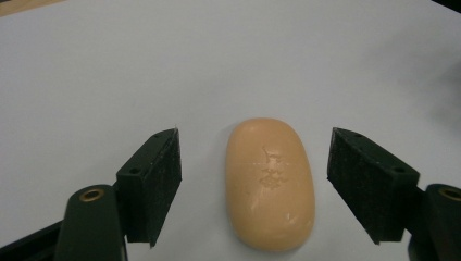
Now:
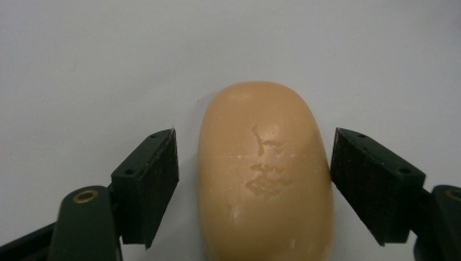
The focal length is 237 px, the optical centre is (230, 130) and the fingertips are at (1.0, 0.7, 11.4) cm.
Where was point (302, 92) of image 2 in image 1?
[294, 126]
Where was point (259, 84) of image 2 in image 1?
[265, 119]
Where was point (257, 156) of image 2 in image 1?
[265, 163]
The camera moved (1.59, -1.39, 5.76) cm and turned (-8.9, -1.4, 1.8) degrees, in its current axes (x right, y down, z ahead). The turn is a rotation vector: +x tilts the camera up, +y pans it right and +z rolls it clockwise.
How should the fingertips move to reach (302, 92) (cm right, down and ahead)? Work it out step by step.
In image 1: (294, 126)
Lens distortion: small
Without the rotation = (294, 126) rotated by (8.9, 1.4, -1.8) degrees = (301, 86)
Parallax in y = 86 - 92 = -6 px, too small to triangulate
Depth by eye ≈ 14.0 cm
Right of the camera = (x - centre x) · depth / focal length = (302 - 230) · 14.0 / 237 = 4.3 cm
Down from the camera = (y - centre y) · depth / focal length = (92 - 130) · 14.0 / 237 = -2.2 cm
From the fingertips = (right, down, depth) - fingertips = (4.3, -2.2, 14.0) - (1.0, 0.7, 11.4) = (3.3, -2.9, 2.6) cm
Between the fingers? no
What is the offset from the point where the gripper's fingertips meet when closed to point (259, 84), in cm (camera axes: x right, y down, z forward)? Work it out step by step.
In image 1: (265, 119)
Lens distortion: small
Without the rotation = (265, 119) rotated by (8.9, 1.4, -1.8) degrees = (271, 80)
Parallax in x = 271 - 259 = 12 px
Pixels from centre = 271 - 230 = 41 px
Depth = (focal length · move right - pixels from centre · move ahead) / parallax = (237 · 1.59 - 41 · 5.76) / 12 = (376.83 - 236.16) / 12 = 140.67 / 12 = 11.7 cm
Right of the camera = (x - centre x) · depth / focal length = (259 - 230) · 11.7 / 237 = 1.4 cm
Down from the camera = (y - centre y) · depth / focal length = (84 - 130) · 11.7 / 237 = -2.3 cm
From the fingertips = (right, down, depth) - fingertips = (1.4, -2.3, 11.7) - (1.0, 0.7, 11.4) = (0.4, -3.0, 0.3) cm
Between the fingers? no
